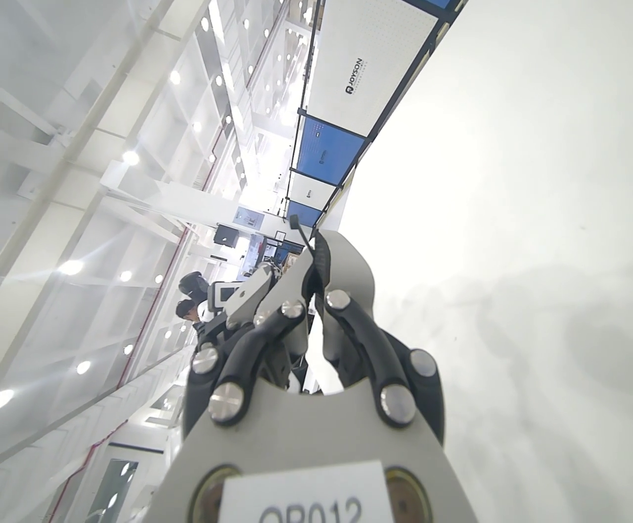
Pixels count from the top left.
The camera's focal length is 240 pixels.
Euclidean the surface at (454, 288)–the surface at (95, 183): 5.58 metres
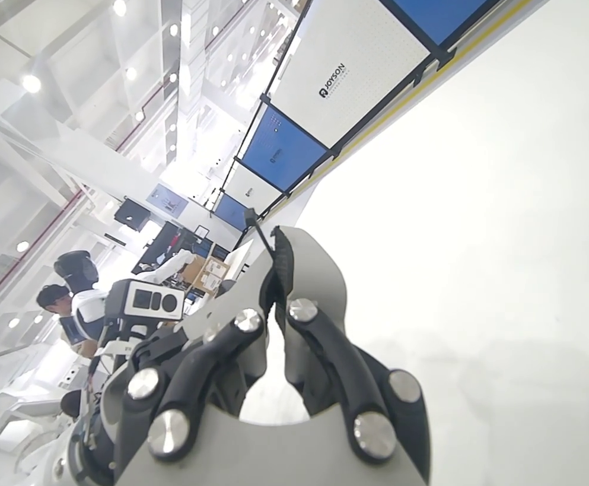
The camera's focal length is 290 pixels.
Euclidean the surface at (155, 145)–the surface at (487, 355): 7.48 metres
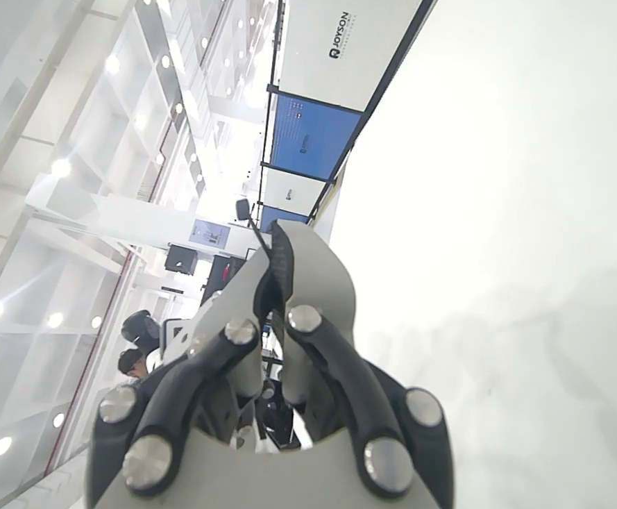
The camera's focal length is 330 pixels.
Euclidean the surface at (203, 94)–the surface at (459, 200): 7.87 metres
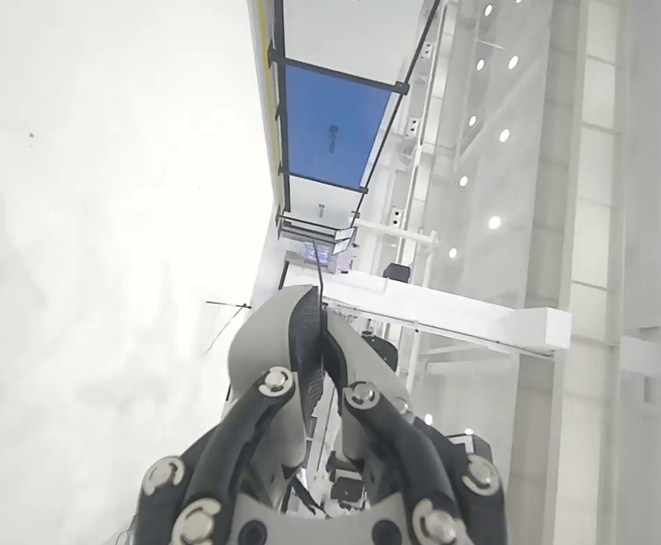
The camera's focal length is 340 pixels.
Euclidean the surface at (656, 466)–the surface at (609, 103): 5.34 metres
